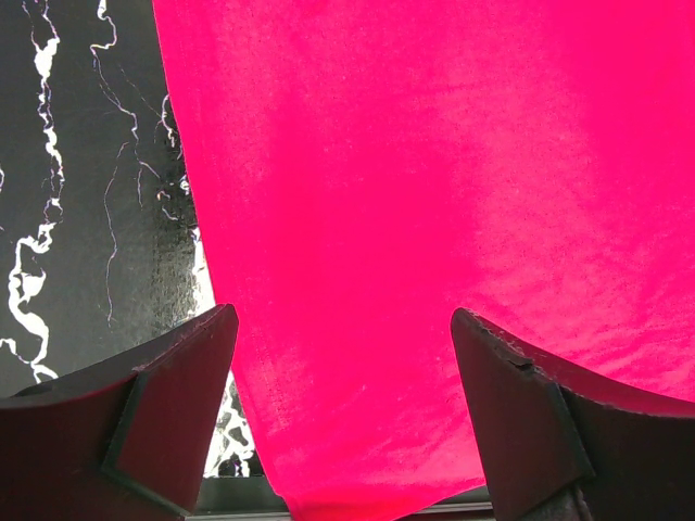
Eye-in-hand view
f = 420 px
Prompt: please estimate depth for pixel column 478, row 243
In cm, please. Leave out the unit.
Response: 33.3

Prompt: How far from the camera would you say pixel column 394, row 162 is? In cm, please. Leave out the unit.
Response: 32.2

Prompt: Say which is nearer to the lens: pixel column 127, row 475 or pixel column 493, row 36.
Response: pixel column 127, row 475

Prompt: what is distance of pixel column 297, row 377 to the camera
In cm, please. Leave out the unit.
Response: 31.8

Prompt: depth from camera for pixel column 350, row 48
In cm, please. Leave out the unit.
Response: 31.4

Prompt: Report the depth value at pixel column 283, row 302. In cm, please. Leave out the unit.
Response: 31.5

